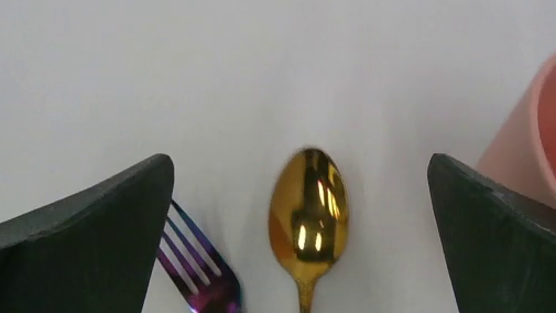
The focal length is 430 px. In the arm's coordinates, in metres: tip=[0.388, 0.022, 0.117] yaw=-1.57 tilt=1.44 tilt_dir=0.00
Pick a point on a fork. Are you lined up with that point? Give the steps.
Fork: pixel (214, 302)
Where the gripper would land if it went straight down: (294, 229)
Gap right in the picture ≈ -0.039 m
Gap up in the picture ≈ -0.031 m
Picture right, in the arm's axes = (cos(yaw), sin(yaw)) = (cos(-1.57), sin(-1.57)) = (0.001, -1.000)
Picture up, in the arm's axes = (-sin(yaw), cos(yaw)) = (1.000, 0.001)
Move = gap right × picture right + gap up × picture up = -0.039 × (0.001, -1.000) + (-0.031) × (1.000, 0.001) = (-0.031, 0.039) m
New position = tip + move = (0.388, 0.022) + (-0.031, 0.039) = (0.357, 0.061) m
Distance to move = √((-0.031)² + 0.039²) = 0.050 m
Lined up (within 0.02 m)? 0.050 ≥ 0.02, so no
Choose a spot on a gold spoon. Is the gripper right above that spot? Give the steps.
Gold spoon: pixel (308, 200)
Where the gripper would land if it went straight down: (294, 229)
Gap right in the picture ≈ 0.006 m
Gap up in the picture ≈ 0.013 m
Picture right, in the arm's axes = (cos(yaw), sin(yaw)) = (cos(-1.57), sin(-1.57)) = (0.001, -1.000)
Picture up, in the arm's axes = (-sin(yaw), cos(yaw)) = (1.000, 0.001)
Move = gap right × picture right + gap up × picture up = 0.006 × (0.001, -1.000) + 0.013 × (1.000, 0.001) = (0.013, -0.006) m
New position = tip + move = (0.388, 0.022) + (0.013, -0.006) = (0.401, 0.016) m
Distance to move = √(0.013² + (-0.006)²) = 0.014 m
Lined up (within 0.02 m)? 0.014 < 0.02, so yes
